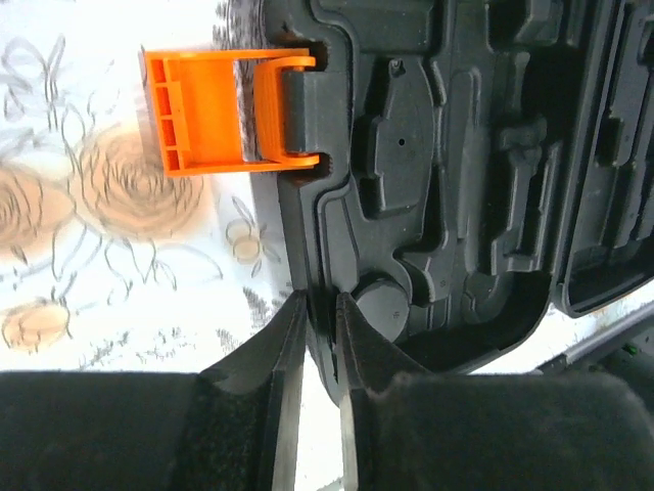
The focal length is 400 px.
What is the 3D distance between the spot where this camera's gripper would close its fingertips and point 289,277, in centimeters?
2.4

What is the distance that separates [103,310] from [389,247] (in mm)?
110

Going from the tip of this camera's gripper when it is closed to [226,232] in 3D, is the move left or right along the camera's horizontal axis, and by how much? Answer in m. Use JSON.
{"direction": "left", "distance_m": 0.035}

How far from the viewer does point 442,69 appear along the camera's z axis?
5.99 inches

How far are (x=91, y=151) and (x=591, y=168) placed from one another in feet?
0.744

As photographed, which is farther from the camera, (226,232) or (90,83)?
(226,232)

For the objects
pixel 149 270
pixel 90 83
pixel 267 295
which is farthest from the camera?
pixel 267 295

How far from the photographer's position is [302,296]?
13.9 cm

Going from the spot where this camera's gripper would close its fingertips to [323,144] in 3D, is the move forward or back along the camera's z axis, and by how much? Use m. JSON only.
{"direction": "back", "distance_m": 0.028}

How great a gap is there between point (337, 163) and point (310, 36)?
0.121 feet

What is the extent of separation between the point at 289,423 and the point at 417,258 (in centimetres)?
10.7

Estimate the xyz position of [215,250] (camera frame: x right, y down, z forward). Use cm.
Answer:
(-4.3, 0.0, 14.8)

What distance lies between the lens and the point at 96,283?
131 mm

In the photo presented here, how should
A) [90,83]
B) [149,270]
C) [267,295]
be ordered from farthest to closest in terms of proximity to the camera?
1. [267,295]
2. [149,270]
3. [90,83]

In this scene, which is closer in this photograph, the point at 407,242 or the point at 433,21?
the point at 433,21

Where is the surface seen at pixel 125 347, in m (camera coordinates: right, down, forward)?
(-0.074, 0.035, 0.142)

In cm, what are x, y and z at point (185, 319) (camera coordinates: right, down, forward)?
(-5.5, 2.6, 15.1)

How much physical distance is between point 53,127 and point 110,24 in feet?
0.111

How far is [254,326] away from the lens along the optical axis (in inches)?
6.59

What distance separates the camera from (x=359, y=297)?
15.9 centimetres

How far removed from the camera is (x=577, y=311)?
0.240 meters

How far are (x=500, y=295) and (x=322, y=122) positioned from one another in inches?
6.12

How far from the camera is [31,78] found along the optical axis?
0.351 feet

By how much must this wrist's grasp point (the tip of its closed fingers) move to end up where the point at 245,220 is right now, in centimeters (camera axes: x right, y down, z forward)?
(-2.8, -3.0, 0.2)

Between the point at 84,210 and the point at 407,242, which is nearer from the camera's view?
the point at 84,210

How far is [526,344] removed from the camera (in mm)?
286

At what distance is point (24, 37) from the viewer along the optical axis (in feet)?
0.341
